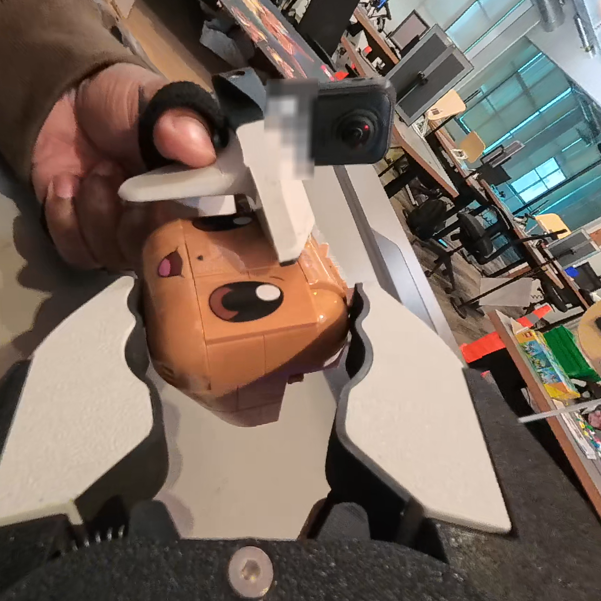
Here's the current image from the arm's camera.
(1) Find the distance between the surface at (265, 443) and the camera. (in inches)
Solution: 9.7 inches.
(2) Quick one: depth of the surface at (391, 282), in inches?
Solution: 22.7 inches.
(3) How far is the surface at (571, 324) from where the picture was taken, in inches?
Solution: 209.4 inches.
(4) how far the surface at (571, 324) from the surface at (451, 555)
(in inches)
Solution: 244.5 inches.
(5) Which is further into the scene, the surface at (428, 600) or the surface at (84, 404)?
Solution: The surface at (84, 404).
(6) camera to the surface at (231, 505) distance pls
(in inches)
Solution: 8.1 inches.
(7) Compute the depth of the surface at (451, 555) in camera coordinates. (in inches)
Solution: 2.3 inches.
